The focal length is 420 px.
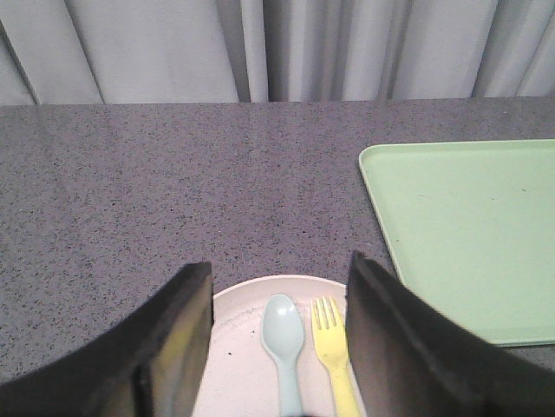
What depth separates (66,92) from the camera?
606 millimetres

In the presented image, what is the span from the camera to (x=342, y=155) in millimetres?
525

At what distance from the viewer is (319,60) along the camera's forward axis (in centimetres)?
62.3

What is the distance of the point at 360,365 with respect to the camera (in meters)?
0.11

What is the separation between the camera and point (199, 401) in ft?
0.97

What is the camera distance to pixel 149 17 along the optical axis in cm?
54.9

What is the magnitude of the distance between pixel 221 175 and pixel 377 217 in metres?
0.18

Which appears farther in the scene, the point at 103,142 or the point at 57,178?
the point at 103,142

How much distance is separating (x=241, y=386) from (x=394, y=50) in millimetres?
503

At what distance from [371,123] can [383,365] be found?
1.712 ft

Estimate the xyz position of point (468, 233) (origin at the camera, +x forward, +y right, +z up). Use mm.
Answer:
(418, 186, -43)

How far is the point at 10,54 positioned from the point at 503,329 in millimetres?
653

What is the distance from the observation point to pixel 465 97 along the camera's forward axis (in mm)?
649

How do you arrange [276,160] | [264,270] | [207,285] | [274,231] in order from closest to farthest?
[207,285] < [264,270] < [274,231] < [276,160]

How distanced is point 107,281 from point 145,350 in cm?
33.2

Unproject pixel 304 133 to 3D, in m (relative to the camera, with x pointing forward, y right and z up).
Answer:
(0.565, 0.036, 0.074)

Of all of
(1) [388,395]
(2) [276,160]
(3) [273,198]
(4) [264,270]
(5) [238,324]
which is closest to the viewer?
(1) [388,395]

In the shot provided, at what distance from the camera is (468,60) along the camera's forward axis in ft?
2.01

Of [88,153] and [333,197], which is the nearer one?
[333,197]

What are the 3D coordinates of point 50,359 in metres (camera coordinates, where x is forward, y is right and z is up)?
(0.319, -0.169, -0.126)

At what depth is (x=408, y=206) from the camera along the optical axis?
0.45 m

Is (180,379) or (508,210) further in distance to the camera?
(508,210)

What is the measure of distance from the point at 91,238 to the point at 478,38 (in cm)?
55.3
